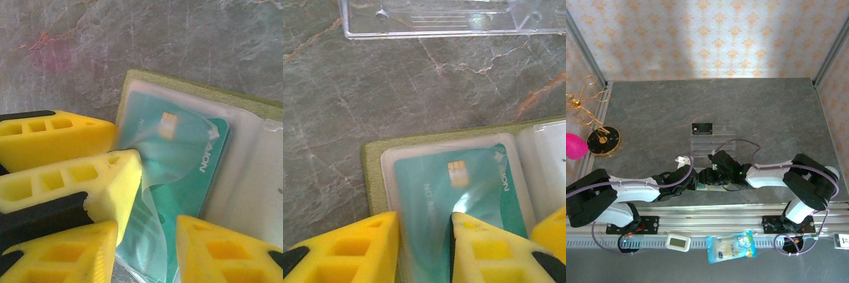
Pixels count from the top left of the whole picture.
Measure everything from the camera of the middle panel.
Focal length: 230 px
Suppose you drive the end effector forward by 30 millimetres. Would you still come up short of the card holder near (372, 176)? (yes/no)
No
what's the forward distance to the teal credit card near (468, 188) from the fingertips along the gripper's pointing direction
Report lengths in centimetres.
1.3 centimetres
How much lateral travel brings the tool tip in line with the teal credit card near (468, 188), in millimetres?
Right by 20 millimetres
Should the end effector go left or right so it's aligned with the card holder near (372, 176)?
Left
